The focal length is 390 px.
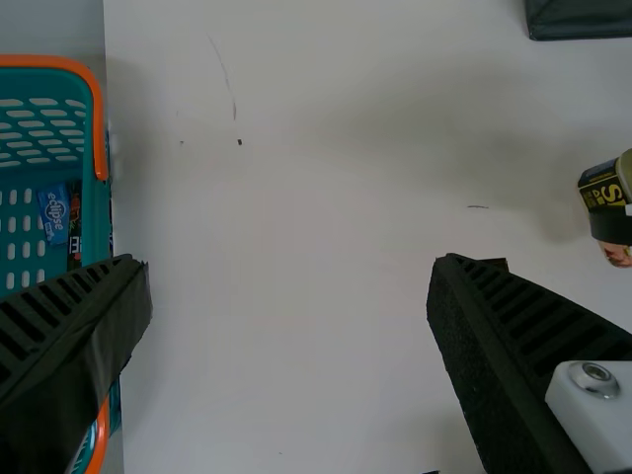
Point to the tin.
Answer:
(602, 191)

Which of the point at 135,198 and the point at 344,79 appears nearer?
the point at 135,198

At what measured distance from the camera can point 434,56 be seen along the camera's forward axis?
1.445 feet

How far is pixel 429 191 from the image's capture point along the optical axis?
1.327 feet

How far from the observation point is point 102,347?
84mm

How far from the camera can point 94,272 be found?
0.097 m

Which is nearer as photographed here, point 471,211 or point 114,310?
point 114,310

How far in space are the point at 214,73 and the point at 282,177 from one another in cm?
13.6

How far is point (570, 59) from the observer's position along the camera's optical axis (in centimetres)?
46.0

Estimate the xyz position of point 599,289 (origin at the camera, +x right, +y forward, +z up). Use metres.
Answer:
(0.299, 0.401, -0.062)

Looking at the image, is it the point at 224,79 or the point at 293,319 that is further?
the point at 224,79

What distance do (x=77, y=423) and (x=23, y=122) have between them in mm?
460

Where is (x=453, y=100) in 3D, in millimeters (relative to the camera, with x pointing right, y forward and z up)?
(155, 431, 147)

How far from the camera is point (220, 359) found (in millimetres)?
349

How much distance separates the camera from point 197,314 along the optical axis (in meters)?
0.355

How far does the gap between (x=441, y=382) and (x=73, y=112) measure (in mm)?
464

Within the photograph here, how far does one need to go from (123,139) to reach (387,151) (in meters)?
0.269

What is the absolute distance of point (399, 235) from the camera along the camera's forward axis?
391 mm
